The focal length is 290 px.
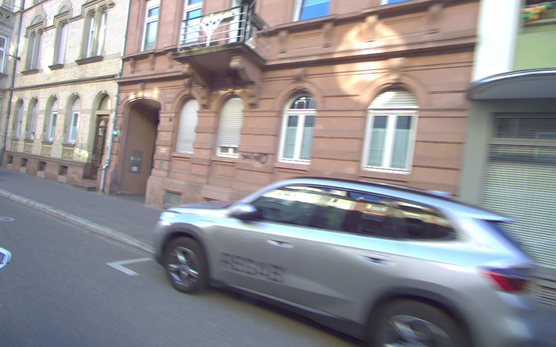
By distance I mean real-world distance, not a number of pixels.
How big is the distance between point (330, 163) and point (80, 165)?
11422 millimetres

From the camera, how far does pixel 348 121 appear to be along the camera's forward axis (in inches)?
256

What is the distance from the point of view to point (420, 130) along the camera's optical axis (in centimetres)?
574

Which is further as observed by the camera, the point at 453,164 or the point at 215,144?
the point at 215,144

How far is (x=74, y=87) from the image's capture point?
13.2 m

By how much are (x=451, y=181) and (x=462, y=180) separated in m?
0.20

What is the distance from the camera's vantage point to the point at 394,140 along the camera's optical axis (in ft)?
20.7

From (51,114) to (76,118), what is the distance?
7.09 ft

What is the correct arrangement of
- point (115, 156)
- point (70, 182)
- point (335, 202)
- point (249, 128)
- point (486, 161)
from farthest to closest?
point (70, 182) > point (115, 156) > point (249, 128) > point (486, 161) > point (335, 202)

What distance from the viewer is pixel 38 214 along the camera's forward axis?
7.22 m

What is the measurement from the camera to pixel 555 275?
4.59m

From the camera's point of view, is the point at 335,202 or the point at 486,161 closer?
the point at 335,202

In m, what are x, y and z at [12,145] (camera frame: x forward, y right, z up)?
(16.73, -15.61, 1.99)

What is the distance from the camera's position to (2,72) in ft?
57.4

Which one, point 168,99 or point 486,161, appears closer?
point 486,161

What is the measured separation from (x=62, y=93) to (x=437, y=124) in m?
16.2

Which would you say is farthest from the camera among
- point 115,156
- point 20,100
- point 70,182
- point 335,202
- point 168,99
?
point 20,100

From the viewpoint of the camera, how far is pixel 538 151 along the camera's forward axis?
514 cm

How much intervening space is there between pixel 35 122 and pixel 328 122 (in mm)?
17200

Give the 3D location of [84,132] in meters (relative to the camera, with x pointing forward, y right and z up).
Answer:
(12.52, -8.53, 2.08)

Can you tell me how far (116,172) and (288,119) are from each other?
7.56 meters

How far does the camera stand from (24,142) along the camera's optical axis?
51.4ft

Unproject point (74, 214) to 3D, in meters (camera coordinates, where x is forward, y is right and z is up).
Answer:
(7.08, -5.07, -0.79)
